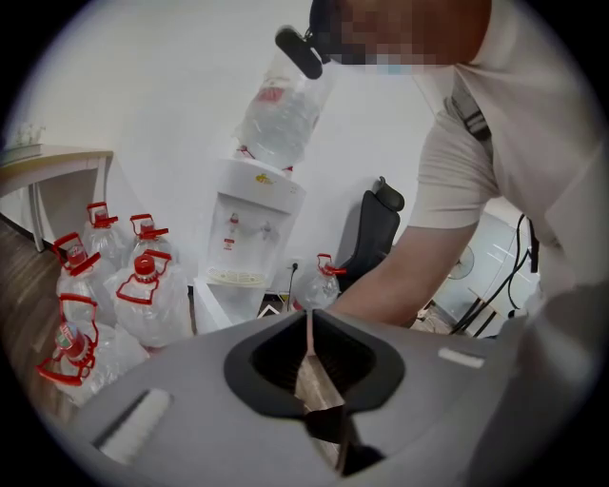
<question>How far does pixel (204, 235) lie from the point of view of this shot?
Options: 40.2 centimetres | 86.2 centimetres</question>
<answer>40.2 centimetres</answer>
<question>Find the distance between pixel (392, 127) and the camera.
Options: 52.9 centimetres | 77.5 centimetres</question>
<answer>77.5 centimetres</answer>
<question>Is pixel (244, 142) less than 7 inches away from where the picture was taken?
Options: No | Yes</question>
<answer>No</answer>
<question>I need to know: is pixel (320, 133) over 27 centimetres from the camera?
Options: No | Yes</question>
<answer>Yes</answer>
